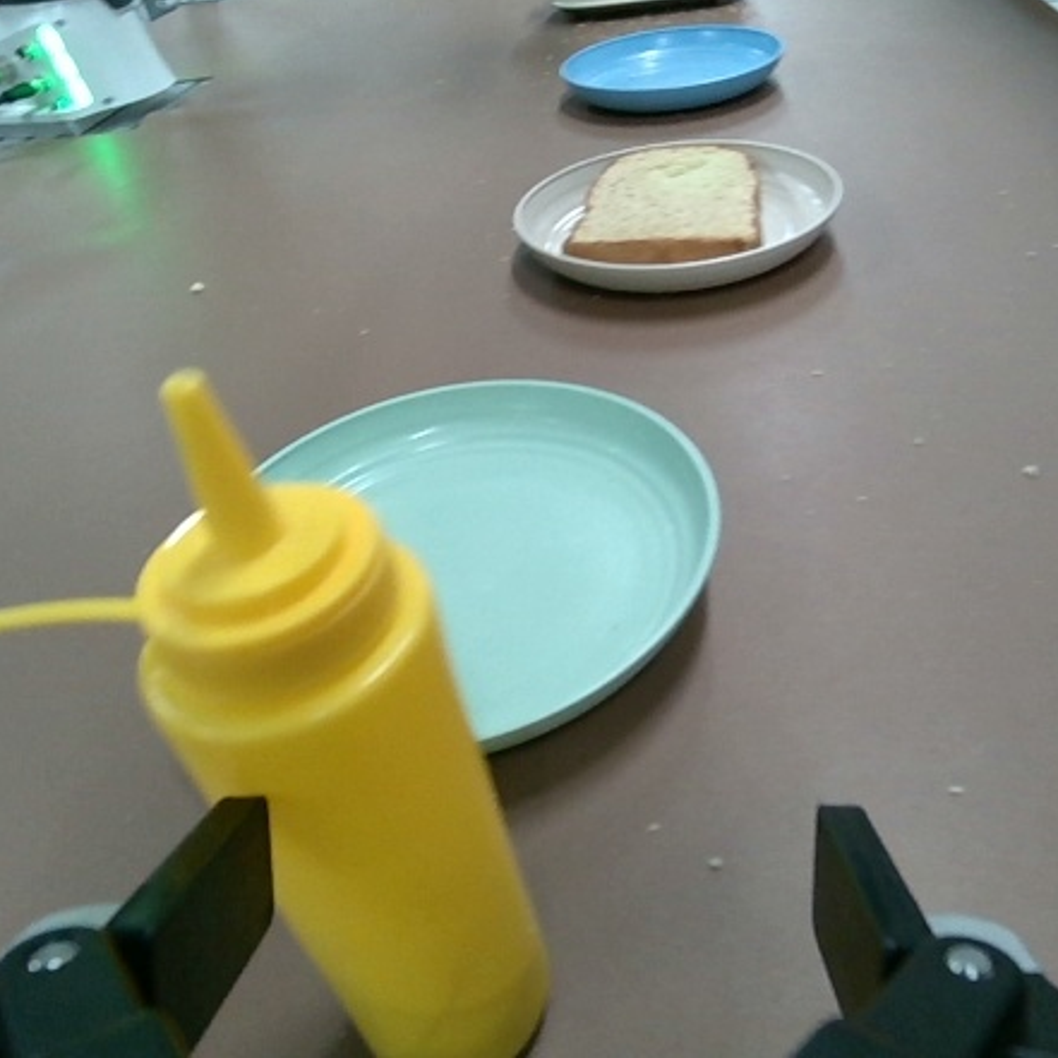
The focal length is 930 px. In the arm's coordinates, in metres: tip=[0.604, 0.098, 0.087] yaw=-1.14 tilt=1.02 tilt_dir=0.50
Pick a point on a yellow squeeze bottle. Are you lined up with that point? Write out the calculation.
Yellow squeeze bottle: at (334, 747)
Where the gripper would land if lowered straight down: (615, 1038)
Offset right in the picture ≈ -0.024 m
Offset up in the picture ≈ -0.010 m (measured parallel to the ground, though from here the point appears above the landing spot)
Picture right, in the arm's axes = (cos(yaw), sin(yaw)) = (cos(-1.14), sin(-1.14)) = (0.418, -0.909)
Picture up, in the arm's axes = (-sin(yaw), cos(yaw)) = (0.909, 0.418)
Move = offset right × picture right + offset up × picture up = -0.024 × (0.418, -0.909) + (-0.010) × (0.909, 0.418) = (-0.019, 0.018) m
New position = tip + move = (0.604, 0.098) + (-0.019, 0.018) = (0.585, 0.116) m
Distance to move = √((-0.019)² + 0.018²) = 0.026 m
Lined up (within 0.02 m)? 0.026 ≥ 0.02, so no
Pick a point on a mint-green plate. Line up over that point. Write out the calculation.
Mint-green plate: at (514, 531)
Where the gripper would land if lowered straight down: (615, 1038)
Offset right in the picture ≈ -0.036 m
Offset up in the picture ≈ 0.184 m
Picture right, in the arm's axes = (cos(yaw), sin(yaw)) = (cos(-1.14), sin(-1.14)) = (0.418, -0.909)
Picture up, in the arm's axes = (-sin(yaw), cos(yaw)) = (0.909, 0.418)
Move = offset right × picture right + offset up × picture up = -0.036 × (0.418, -0.909) + 0.184 × (0.909, 0.418) = (0.152, 0.110) m
New position = tip + move = (0.604, 0.098) + (0.152, 0.110) = (0.756, 0.208) m
Distance to move = √(0.152² + 0.110²) = 0.188 m
Lined up to begin with (within 0.02 m)? 0.188 ≥ 0.02, so no
